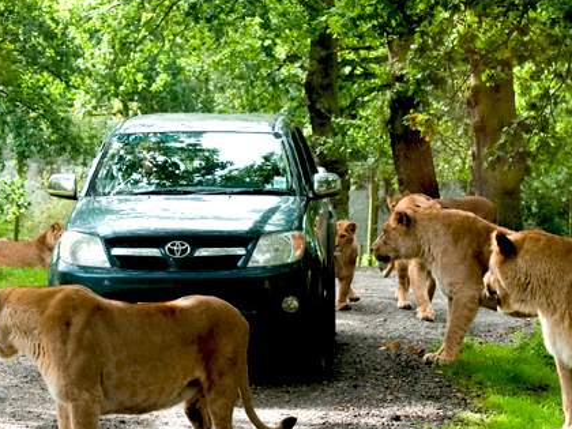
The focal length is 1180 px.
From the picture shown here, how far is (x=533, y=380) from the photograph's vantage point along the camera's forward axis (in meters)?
9.61

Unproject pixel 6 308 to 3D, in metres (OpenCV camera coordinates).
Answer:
(-1.44, 0.49, 6.03)

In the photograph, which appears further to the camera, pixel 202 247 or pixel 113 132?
pixel 113 132

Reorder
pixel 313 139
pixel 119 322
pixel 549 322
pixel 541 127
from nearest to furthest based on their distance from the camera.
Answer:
pixel 119 322 → pixel 549 322 → pixel 541 127 → pixel 313 139

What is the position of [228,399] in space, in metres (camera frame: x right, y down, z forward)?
(-0.31, 0.97, 6.25)

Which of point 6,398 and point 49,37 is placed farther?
point 49,37

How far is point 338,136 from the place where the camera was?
79.8 ft

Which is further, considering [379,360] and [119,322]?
[379,360]

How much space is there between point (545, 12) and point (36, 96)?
43.1 feet

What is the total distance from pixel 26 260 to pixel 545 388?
12866mm

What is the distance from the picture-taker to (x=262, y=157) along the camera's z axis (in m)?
10.3

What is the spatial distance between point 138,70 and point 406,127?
50.4ft

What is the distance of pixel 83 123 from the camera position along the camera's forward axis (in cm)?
3406

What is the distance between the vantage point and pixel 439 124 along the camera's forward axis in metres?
18.4

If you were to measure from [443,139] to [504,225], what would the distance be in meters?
12.6

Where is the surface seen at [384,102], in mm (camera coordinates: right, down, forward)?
(1638, -1869, 20001)

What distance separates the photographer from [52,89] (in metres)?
25.5

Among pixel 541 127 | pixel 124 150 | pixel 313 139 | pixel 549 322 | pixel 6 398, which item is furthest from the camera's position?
pixel 313 139

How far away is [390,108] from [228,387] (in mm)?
14300

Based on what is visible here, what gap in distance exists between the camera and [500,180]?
20208 mm

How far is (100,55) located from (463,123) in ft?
33.5

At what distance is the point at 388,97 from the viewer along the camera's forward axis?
1926 centimetres

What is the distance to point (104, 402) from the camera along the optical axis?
19.5 feet
